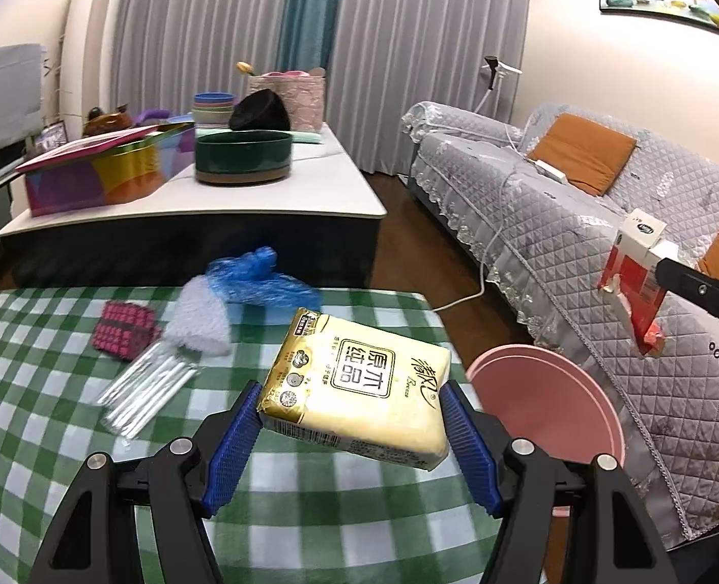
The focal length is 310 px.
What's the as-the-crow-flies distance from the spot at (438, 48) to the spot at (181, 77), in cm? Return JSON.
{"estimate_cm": 172.7}

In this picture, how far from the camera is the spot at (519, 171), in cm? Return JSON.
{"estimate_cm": 89.5}

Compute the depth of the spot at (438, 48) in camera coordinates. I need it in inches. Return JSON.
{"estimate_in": 63.9}

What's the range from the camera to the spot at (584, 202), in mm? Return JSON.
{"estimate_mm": 769}

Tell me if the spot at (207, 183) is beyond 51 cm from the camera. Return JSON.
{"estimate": false}

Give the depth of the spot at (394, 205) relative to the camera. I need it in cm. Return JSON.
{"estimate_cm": 164.6}

